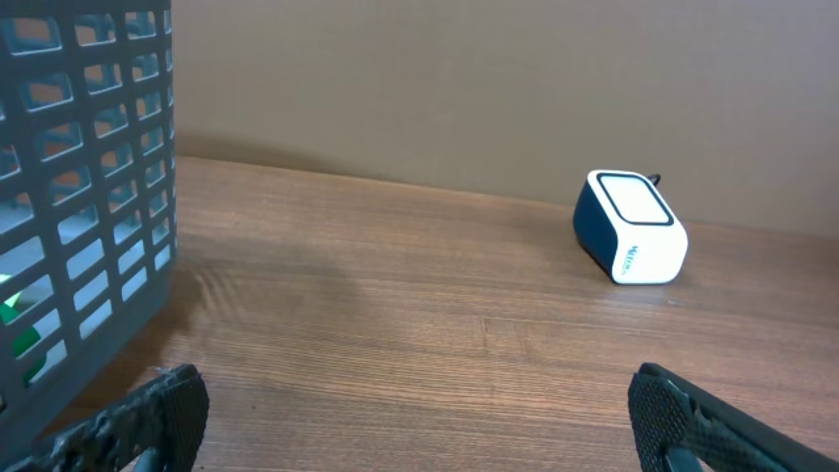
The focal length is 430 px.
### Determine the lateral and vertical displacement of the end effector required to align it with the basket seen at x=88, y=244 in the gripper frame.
Left: 7.1 inches and down: 1.3 inches

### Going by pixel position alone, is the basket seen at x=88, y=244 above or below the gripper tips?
Above

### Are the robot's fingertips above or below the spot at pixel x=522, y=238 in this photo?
Below

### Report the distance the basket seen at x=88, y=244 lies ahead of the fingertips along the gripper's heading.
Roughly 5.2 inches

